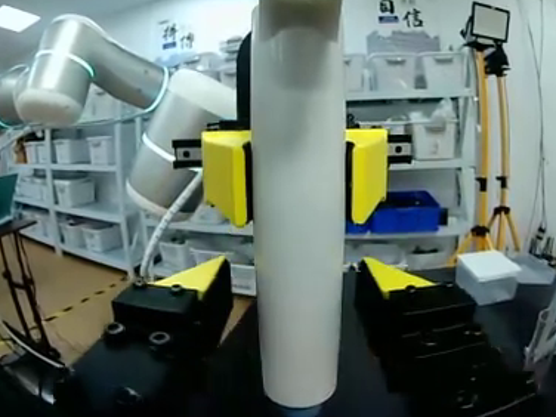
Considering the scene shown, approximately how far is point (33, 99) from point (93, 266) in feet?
9.052

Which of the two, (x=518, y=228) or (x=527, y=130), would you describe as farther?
(x=518, y=228)

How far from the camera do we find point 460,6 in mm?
1796

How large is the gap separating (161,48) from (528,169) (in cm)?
345.3

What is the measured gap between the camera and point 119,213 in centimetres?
245.9

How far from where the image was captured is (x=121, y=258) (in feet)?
8.420

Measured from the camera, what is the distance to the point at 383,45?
80.51 inches

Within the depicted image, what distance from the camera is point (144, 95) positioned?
1.779 feet

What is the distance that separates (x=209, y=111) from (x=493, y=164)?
7.828 ft

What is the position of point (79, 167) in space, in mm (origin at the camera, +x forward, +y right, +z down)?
(2432, -1828, -284)

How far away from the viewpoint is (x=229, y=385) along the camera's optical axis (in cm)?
38.1

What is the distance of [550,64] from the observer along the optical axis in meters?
1.657

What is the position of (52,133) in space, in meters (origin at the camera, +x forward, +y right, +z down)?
(2.840, -2.620, -0.708)

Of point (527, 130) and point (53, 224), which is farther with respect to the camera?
point (53, 224)

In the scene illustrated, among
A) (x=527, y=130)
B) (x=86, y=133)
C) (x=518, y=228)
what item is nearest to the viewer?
(x=527, y=130)

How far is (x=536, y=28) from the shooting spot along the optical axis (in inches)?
63.91

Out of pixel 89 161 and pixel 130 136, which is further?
pixel 89 161

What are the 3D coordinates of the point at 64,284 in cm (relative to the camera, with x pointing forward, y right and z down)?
(214.4, -179.2, 73.5)

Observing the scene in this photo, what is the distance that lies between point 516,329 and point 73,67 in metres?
0.849

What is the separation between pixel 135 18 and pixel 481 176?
341.7cm

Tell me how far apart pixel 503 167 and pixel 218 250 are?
2058 mm

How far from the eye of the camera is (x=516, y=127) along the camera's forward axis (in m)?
1.867

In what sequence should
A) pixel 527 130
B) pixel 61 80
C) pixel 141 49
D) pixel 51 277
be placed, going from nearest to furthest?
pixel 61 80
pixel 527 130
pixel 51 277
pixel 141 49
